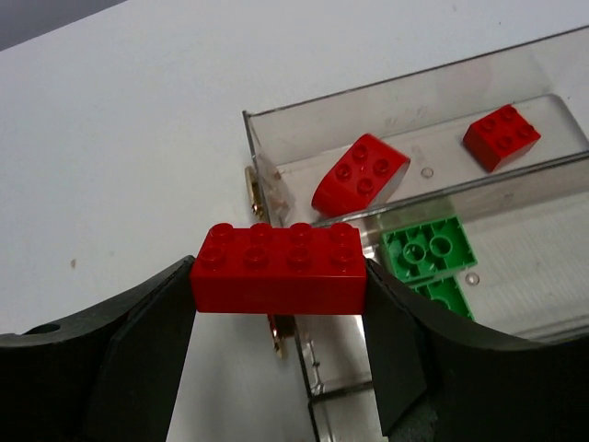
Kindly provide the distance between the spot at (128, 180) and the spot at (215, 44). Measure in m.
0.146 meters
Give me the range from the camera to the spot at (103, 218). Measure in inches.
10.8 inches
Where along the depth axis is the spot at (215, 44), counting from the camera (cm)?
32.3 centimeters
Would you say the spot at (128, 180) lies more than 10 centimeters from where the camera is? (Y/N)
Y
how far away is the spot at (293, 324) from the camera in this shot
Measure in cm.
18.8 centimeters
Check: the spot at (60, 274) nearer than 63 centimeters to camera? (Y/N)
Y
